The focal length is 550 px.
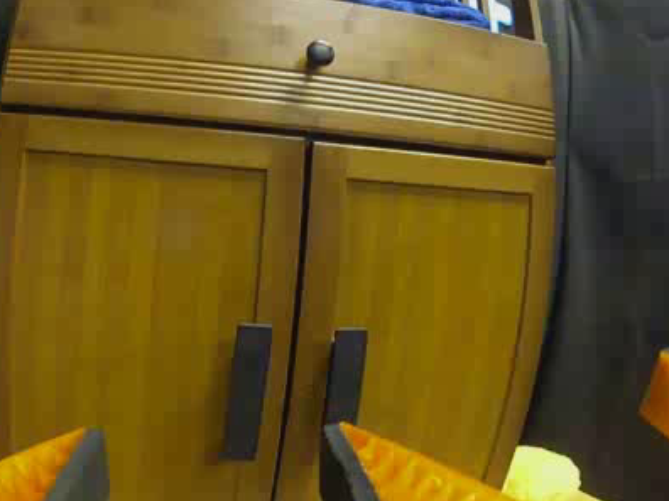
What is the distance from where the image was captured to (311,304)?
19.37 inches

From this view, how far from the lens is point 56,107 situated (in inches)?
16.05

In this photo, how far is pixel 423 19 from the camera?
0.52 metres

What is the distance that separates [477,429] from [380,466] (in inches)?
19.23

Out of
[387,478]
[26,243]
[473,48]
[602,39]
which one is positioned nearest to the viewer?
[387,478]

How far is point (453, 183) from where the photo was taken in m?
0.53

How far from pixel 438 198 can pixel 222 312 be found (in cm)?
23.9

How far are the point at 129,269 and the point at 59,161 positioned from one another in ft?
0.41

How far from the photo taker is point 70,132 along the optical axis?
410mm

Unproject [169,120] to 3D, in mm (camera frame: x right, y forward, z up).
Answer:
(-143, 445, 129)

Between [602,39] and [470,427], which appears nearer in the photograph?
[470,427]

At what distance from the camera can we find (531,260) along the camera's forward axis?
564 mm

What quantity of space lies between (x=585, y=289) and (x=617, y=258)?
118mm

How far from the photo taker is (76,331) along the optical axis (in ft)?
1.41

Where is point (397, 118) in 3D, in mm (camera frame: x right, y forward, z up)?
(64, 506, 141)

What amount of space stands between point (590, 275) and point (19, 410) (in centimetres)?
125.2

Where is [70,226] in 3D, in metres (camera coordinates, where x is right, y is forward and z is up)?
(-0.223, 0.420, 0.019)

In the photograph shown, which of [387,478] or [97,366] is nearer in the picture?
[387,478]

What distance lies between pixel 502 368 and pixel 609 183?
905 mm

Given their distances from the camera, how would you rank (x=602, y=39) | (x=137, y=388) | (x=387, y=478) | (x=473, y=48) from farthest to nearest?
1. (x=602, y=39)
2. (x=473, y=48)
3. (x=137, y=388)
4. (x=387, y=478)

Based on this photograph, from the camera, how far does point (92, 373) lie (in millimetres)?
436

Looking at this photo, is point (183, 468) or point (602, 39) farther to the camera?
point (602, 39)

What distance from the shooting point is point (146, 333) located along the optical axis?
0.45 m
